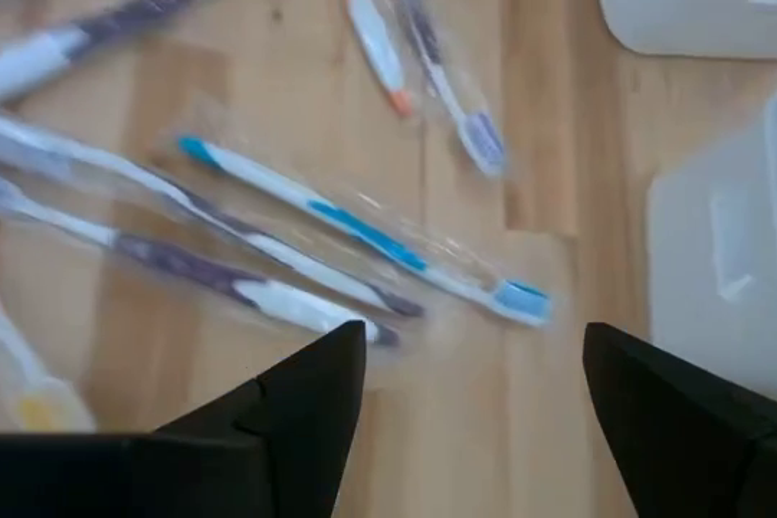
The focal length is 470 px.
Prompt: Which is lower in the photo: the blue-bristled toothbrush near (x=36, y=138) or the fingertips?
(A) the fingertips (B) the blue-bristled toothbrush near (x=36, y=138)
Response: (A) the fingertips

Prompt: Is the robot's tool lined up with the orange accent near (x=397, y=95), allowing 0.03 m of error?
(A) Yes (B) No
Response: (B) No

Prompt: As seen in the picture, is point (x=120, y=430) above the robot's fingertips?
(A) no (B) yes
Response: (A) no

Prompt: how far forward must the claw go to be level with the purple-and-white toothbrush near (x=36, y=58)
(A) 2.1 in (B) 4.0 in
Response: (B) 4.0 in

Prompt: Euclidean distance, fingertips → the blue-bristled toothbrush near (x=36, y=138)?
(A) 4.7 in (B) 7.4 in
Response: (B) 7.4 in

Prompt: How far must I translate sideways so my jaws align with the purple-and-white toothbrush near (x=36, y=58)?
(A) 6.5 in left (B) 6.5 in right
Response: (A) 6.5 in left

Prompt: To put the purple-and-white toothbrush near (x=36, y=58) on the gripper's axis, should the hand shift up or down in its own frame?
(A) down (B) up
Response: (B) up

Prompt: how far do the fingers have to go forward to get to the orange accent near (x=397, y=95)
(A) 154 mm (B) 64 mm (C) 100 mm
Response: (A) 154 mm

